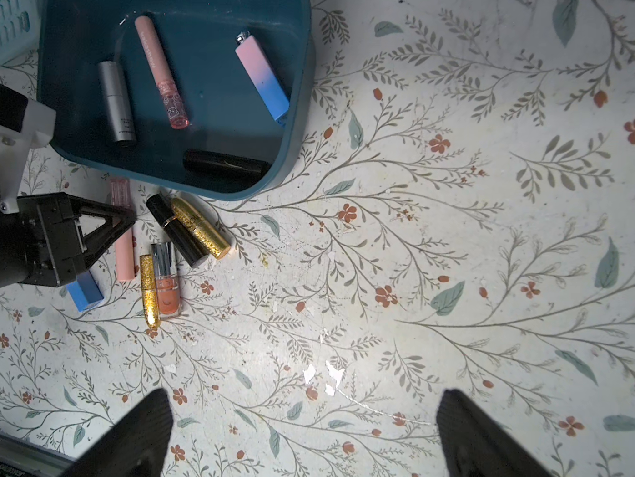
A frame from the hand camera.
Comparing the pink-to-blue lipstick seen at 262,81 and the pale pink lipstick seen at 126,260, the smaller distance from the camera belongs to the pink-to-blue lipstick.
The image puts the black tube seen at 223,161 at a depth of 27.5 cm.
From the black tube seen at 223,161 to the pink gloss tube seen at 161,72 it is 10.1 cm.
